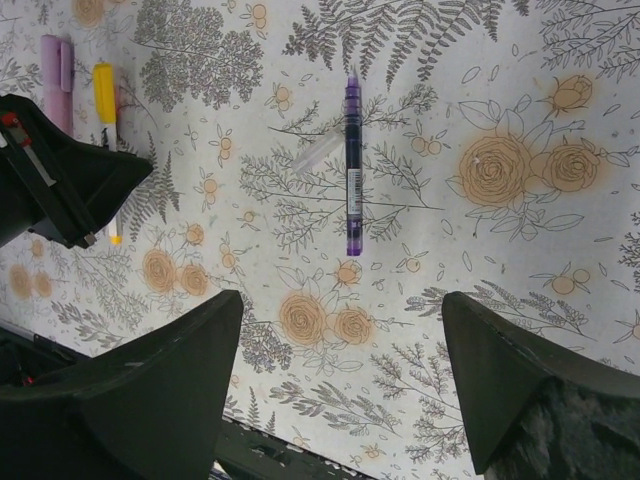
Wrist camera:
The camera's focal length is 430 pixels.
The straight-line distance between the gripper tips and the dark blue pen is 15.3cm.
